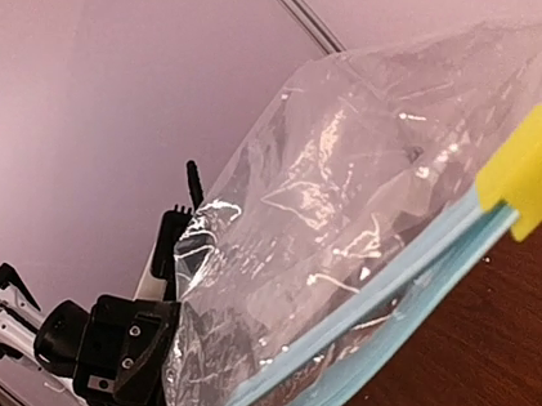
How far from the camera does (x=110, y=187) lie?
0.786 metres

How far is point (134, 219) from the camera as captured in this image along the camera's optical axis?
0.805 m

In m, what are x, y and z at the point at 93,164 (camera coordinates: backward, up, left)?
(-0.773, 0.075, 0.332)

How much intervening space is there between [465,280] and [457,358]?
12.3cm

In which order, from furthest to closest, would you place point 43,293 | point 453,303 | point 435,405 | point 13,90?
point 43,293, point 13,90, point 453,303, point 435,405

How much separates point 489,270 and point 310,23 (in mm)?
596

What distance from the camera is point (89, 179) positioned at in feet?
2.536

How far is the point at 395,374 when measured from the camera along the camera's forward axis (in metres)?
0.495

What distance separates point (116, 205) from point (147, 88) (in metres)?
0.231

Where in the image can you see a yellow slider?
[531, 169]

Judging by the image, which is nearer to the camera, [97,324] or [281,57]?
[97,324]

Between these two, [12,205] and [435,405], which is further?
[12,205]

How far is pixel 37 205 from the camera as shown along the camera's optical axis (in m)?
0.747

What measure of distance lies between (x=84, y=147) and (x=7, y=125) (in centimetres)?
16.3

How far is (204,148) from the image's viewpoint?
32.67 inches

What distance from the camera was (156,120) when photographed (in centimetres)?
79.9

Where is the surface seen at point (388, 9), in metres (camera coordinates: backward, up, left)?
(-0.660, 0.318, -0.198)

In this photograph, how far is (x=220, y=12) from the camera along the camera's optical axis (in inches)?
32.03
